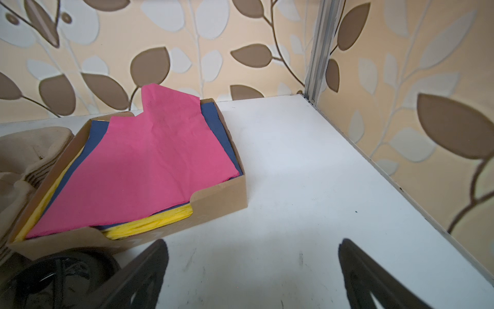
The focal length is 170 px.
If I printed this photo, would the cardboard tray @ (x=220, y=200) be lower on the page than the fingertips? No.
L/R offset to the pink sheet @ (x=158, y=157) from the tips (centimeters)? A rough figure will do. 11 cm to the left.
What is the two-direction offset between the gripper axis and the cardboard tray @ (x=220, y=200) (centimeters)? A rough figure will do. 4 cm to the left, 5 cm down.
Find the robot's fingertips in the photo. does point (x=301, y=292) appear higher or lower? Lower.
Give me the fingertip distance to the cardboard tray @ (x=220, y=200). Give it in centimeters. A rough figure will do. 11 cm.
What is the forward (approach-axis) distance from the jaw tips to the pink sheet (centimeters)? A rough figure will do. 12 cm.
